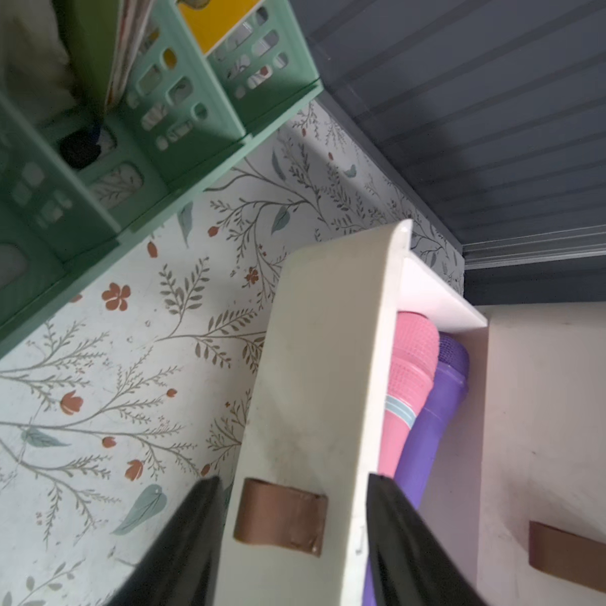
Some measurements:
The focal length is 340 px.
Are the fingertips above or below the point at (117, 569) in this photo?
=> Above.
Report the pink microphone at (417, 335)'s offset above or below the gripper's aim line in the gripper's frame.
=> Down by 0.032 meters.
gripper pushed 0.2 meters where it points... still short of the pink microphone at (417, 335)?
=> No.
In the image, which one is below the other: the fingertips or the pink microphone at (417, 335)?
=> The fingertips.
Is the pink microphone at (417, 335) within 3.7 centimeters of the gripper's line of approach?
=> No.
